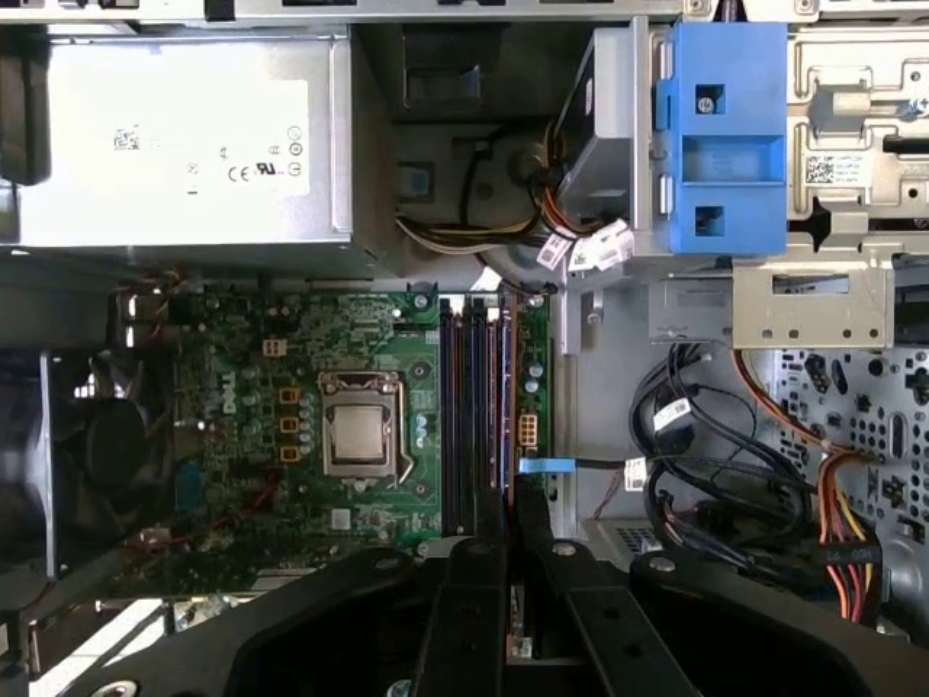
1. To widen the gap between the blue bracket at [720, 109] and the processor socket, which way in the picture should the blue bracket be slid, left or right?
right
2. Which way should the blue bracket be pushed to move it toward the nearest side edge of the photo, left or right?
right
